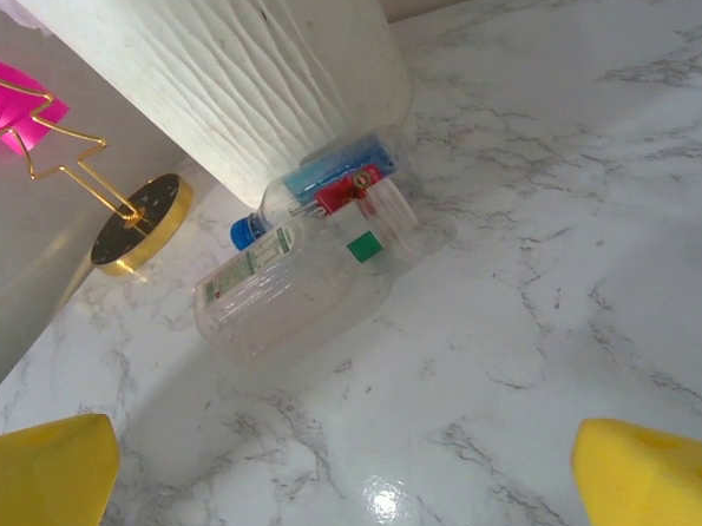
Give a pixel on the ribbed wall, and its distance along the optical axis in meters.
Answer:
(236, 71), 0.330 meters

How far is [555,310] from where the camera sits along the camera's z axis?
9.71 inches

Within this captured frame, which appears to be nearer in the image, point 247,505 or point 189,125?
point 247,505

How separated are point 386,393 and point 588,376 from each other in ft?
0.348

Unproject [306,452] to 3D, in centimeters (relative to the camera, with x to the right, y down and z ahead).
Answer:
(-2.6, 11.1, 27.2)

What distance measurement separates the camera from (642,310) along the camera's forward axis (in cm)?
22.4

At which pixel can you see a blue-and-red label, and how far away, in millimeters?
(348, 188), 330 millimeters

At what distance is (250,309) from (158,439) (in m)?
0.130

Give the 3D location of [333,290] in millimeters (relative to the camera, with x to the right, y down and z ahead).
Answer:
(-12, 19, 317)

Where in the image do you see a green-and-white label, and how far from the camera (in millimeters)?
[248, 265], 314 millimeters

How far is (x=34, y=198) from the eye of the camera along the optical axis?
0.604 meters

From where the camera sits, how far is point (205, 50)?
0.316 meters

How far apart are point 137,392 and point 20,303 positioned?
0.341m

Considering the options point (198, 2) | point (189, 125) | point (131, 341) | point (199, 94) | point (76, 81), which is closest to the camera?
point (198, 2)

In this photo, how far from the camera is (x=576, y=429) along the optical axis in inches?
8.18

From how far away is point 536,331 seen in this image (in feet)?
0.803

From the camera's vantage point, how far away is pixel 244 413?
0.315 m

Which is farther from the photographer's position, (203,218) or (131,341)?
(203,218)

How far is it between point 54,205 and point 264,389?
490 millimetres

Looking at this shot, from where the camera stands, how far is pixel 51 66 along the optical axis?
1.952 ft
